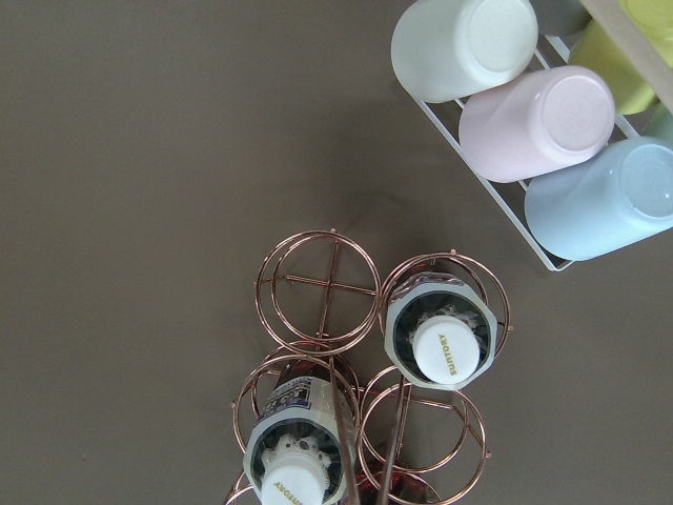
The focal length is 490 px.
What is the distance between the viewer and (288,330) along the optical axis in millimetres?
455

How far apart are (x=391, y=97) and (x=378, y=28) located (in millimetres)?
65

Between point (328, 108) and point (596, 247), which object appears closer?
point (596, 247)

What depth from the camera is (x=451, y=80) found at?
32.7cm

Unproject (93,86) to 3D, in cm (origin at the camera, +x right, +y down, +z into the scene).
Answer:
(-23.2, -16.0, 46.4)

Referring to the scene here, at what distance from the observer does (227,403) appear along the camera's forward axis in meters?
0.456

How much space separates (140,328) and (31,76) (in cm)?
26.4

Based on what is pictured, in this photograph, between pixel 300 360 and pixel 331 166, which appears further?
pixel 331 166

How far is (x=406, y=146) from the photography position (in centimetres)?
45.1

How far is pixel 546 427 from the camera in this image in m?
0.442

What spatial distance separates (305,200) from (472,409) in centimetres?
24.1

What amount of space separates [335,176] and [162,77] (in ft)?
0.621

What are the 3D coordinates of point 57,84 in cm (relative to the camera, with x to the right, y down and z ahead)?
(-26.7, -16.3, 46.6)

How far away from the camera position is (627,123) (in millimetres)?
413

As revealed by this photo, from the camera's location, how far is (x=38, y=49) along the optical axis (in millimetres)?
467

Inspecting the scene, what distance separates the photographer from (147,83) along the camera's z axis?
46.2 cm

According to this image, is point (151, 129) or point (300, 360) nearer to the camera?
point (300, 360)
